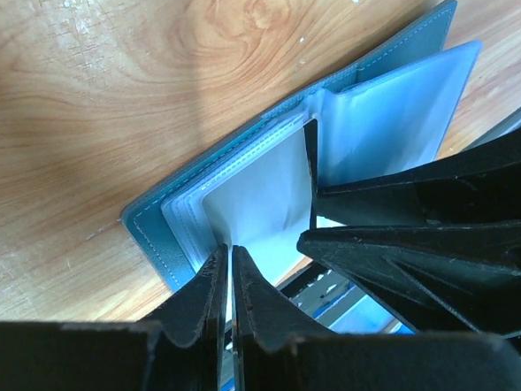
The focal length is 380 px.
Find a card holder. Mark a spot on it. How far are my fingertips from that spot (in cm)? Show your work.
Where the fingertips would meet: at (228, 253), depth ~ 14.9 cm
Card holder: at (192, 212), depth ~ 13.1 cm
Forward = object depth - fingertip depth = 13.1 - 14.9 = -1.8 cm
Right of the fingertips ~ -1.2 cm
Down from the fingertips ~ -1.6 cm
Total distance = sqrt(forward**2 + right**2 + down**2) = sqrt((-1.8)**2 + (-1.2)**2 + (-1.6)**2) = 2.7 cm
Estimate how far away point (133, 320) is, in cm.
15.8
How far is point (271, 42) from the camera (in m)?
0.116
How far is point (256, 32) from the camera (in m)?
0.110
